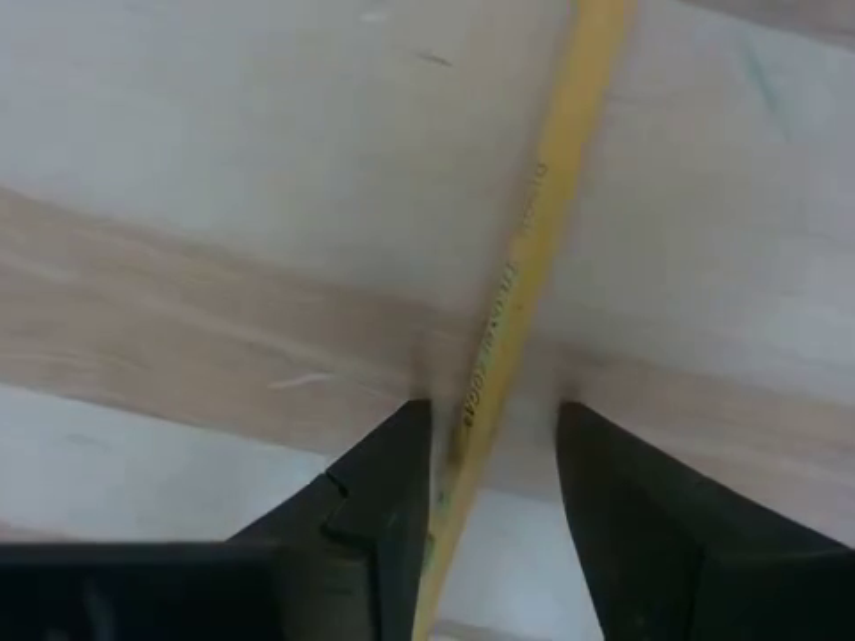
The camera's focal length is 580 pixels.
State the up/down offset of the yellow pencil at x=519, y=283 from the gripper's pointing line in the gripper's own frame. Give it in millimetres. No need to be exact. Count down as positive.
-29

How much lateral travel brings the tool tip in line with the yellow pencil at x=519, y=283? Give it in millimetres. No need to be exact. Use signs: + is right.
2

